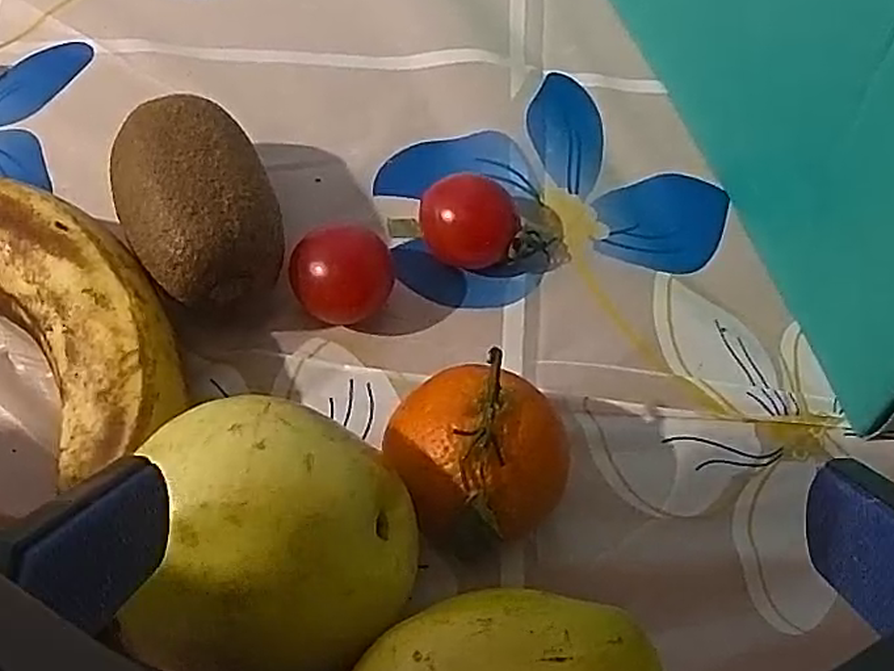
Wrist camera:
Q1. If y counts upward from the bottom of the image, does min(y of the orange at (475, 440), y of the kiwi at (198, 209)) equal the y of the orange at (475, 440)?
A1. yes

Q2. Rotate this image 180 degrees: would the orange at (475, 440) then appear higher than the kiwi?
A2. yes

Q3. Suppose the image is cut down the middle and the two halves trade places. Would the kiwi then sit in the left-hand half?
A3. no

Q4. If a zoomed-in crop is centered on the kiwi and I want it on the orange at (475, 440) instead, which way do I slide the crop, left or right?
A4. right

